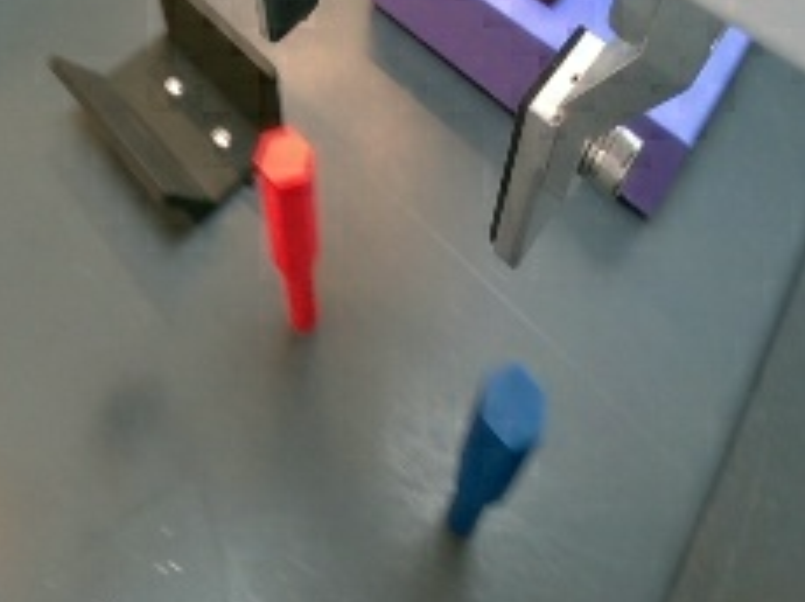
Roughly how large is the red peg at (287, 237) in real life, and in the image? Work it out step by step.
True size ≈ 9.6 cm
Edges: (282, 127), (291, 323)
Size in pixels = √((291 − 282)² + (323 − 127)²) = 196 px
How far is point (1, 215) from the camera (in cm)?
32.8
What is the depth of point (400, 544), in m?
0.249
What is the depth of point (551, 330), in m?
0.299
